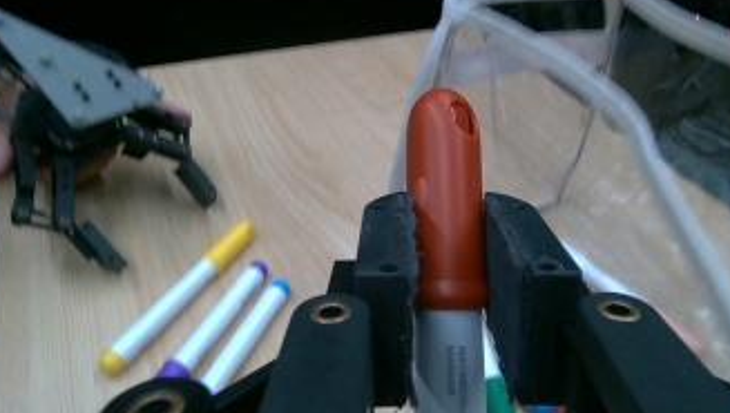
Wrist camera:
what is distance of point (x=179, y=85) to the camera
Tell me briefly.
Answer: In camera coordinates, point (x=179, y=85) has a depth of 542 millimeters.
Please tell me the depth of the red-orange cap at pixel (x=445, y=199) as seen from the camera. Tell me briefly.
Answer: Along the camera's viewing axis, the red-orange cap at pixel (x=445, y=199) is 102 millimeters out.
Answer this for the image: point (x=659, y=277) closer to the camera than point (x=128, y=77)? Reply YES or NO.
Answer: NO
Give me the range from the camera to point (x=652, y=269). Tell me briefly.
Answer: Point (x=652, y=269) has a depth from the camera of 386 millimeters.
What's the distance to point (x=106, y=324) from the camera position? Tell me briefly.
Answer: From where the picture was taken, point (x=106, y=324) is about 328 millimeters away.
